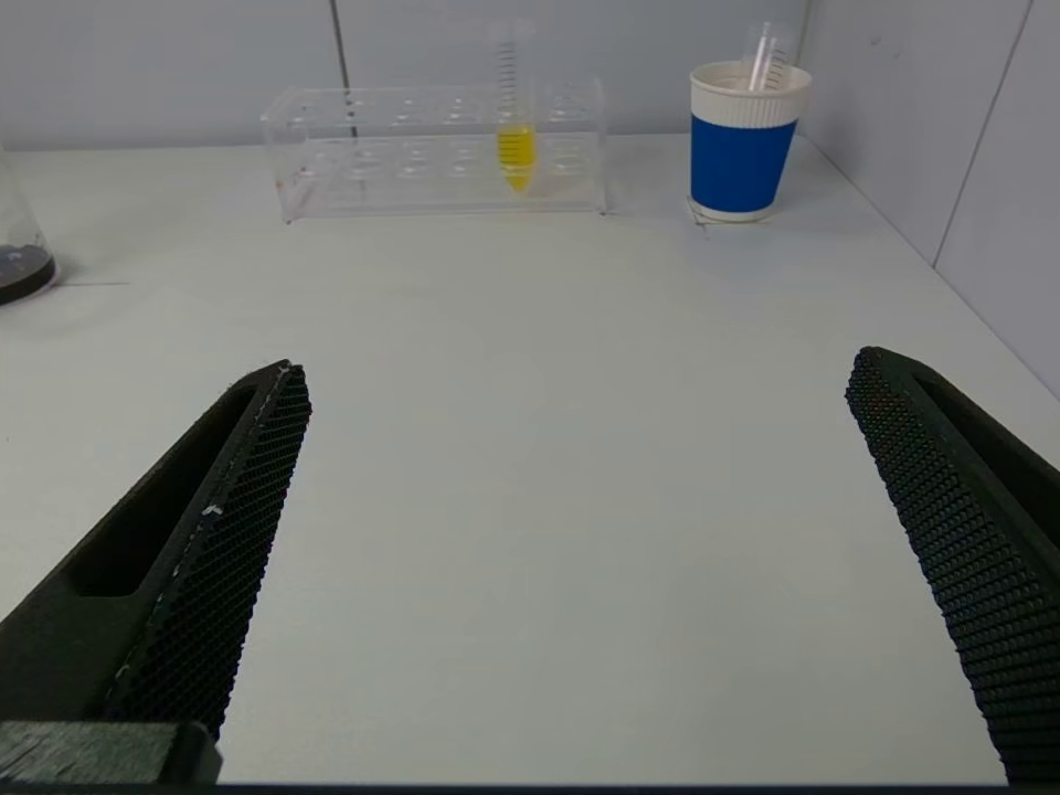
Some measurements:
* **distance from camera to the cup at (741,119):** 45 centimeters
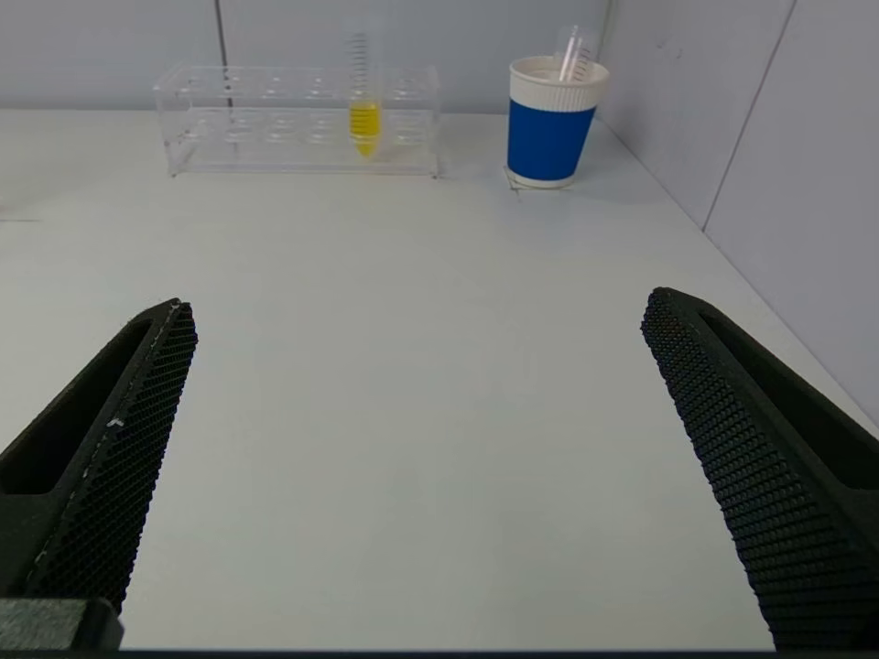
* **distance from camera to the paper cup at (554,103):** 45 centimeters
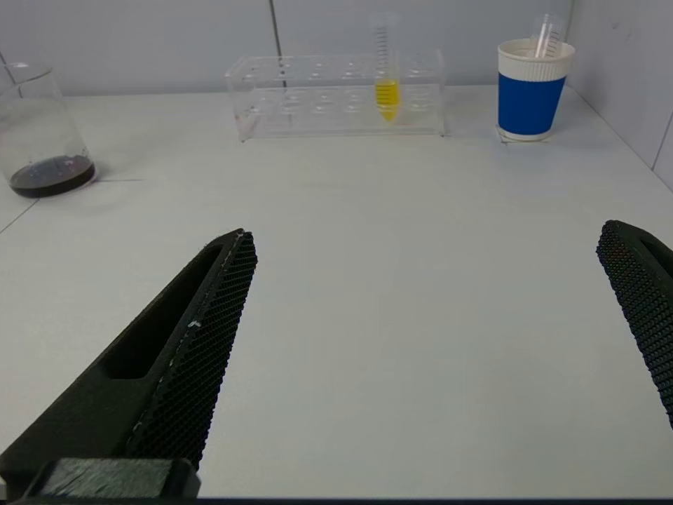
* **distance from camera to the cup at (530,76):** 45 centimeters
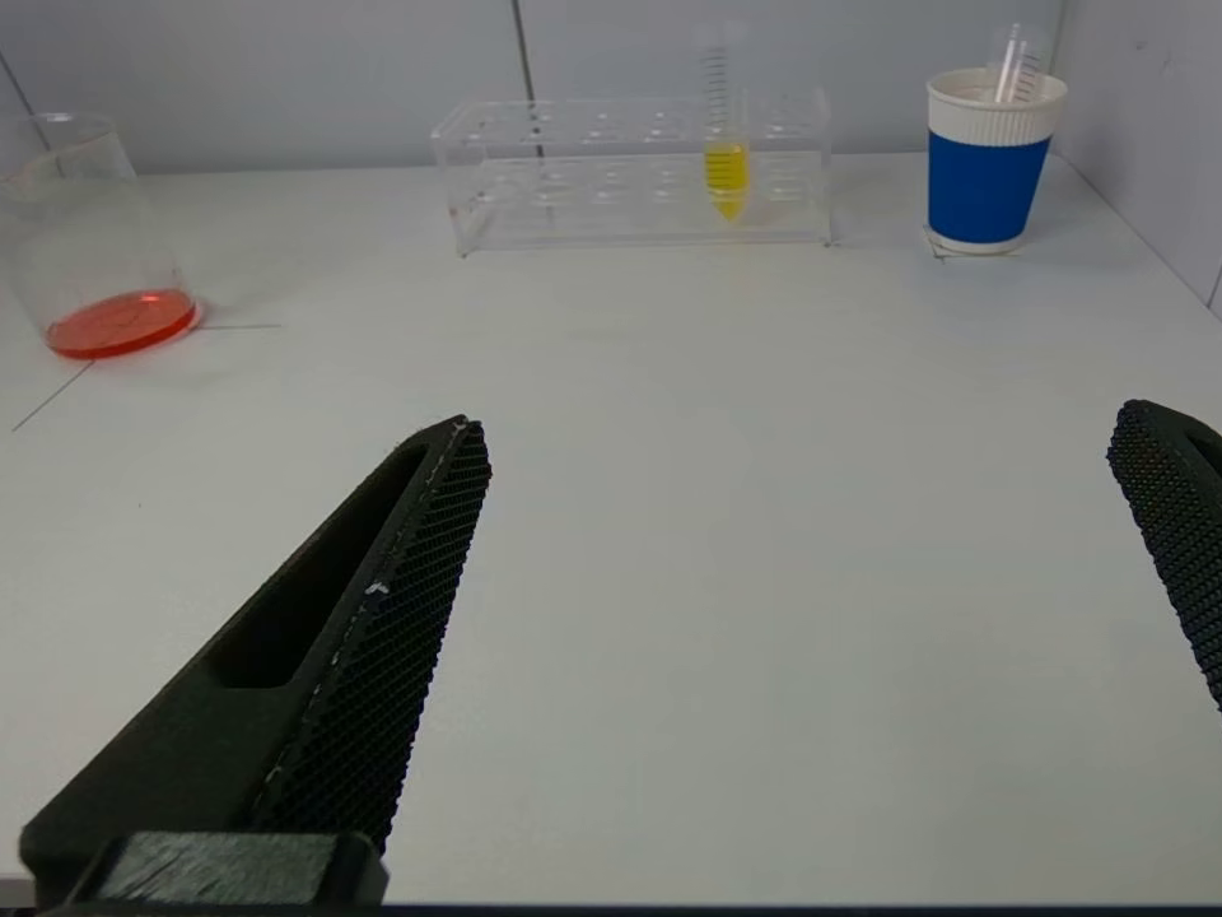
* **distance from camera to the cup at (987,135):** 45 centimeters
